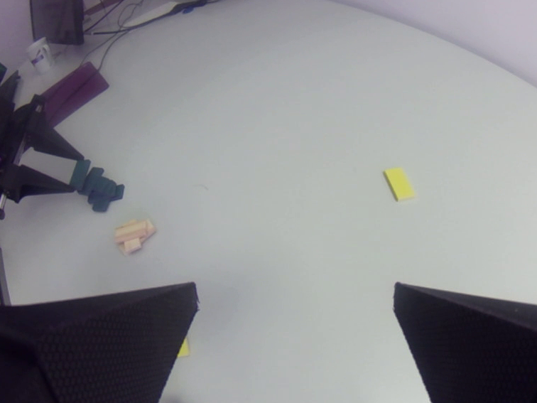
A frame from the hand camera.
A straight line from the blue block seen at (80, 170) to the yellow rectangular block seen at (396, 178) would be 37.4 cm long.
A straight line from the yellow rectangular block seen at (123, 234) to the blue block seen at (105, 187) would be 8.2 cm long.
